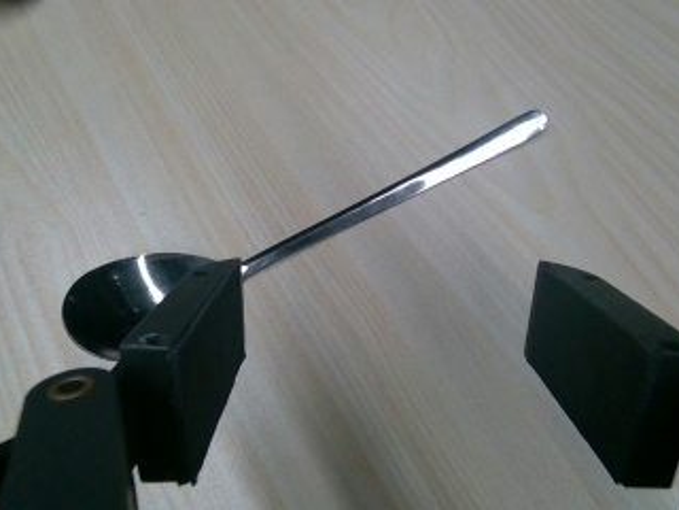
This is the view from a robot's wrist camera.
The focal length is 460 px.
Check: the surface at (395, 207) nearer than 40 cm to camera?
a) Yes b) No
a)
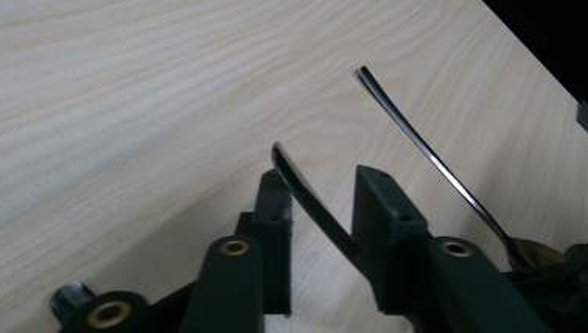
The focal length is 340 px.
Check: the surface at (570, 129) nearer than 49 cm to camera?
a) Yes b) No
a)
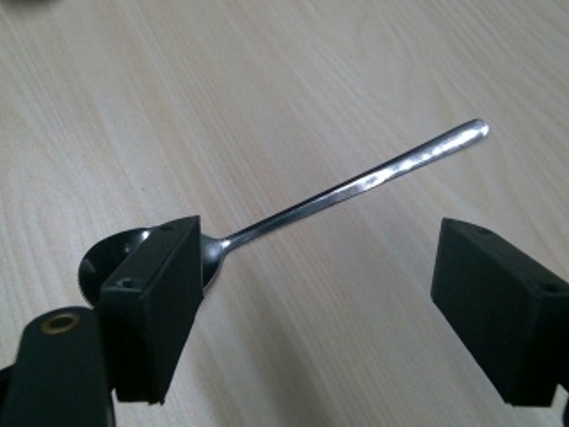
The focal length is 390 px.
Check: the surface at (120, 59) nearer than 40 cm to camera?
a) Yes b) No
a)
